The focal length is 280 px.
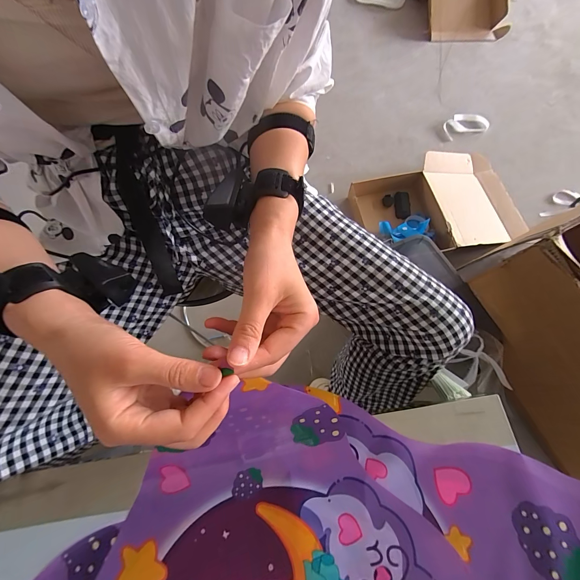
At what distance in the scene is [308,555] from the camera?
34.0cm

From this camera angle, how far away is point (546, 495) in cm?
35.5

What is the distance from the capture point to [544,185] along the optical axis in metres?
1.035

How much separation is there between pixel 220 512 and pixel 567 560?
420 millimetres

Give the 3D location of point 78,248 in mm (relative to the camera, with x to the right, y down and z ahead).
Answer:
(-295, -58, 391)

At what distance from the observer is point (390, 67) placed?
130.7cm

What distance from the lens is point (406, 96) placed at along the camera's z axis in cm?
125.6

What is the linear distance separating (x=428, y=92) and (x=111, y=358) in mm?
1601

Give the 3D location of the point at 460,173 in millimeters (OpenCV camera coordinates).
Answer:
(635, -432, 1045)

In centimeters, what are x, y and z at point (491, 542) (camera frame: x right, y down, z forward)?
(24.6, 30.9, 34.4)

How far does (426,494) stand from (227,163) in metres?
0.495

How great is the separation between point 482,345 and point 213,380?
2.348 feet

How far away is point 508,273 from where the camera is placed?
23.89 inches

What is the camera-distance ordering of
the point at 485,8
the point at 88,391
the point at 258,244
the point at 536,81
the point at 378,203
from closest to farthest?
the point at 88,391 < the point at 258,244 < the point at 378,203 < the point at 536,81 < the point at 485,8

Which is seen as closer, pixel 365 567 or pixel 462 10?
pixel 365 567

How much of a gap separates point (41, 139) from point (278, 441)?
1.300 feet

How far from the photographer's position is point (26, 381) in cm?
35.3

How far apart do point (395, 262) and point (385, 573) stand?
38.3cm

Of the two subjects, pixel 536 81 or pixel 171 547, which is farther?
pixel 536 81

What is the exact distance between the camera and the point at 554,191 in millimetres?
1014

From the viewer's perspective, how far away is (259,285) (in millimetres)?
206

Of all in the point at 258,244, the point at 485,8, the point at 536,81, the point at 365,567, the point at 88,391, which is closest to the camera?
the point at 88,391

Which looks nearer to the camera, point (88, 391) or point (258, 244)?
point (88, 391)
